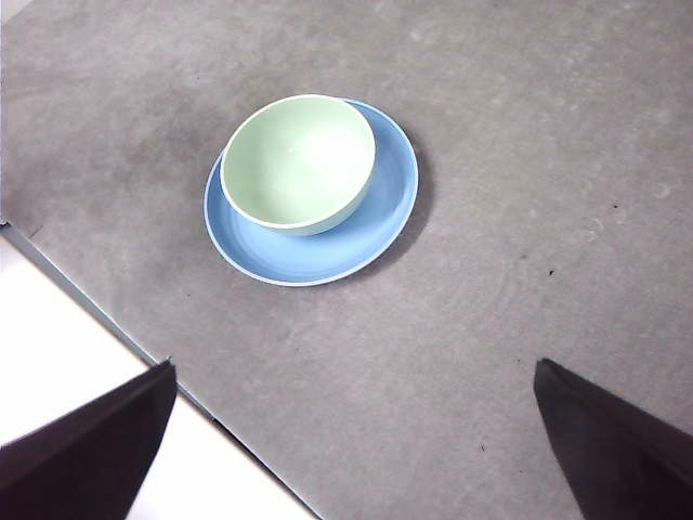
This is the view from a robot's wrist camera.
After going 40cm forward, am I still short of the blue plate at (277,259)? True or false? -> False.
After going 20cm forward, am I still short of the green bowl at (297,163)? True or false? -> True.
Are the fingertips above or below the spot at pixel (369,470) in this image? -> In the image, the fingertips are above the spot at pixel (369,470).
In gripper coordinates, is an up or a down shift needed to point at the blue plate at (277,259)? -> The gripper should go down.
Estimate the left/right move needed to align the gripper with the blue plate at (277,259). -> Around 7.0cm left.
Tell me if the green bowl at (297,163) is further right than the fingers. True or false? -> False.
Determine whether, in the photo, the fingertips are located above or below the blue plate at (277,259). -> The fingertips appear below the blue plate at (277,259) in the photo.
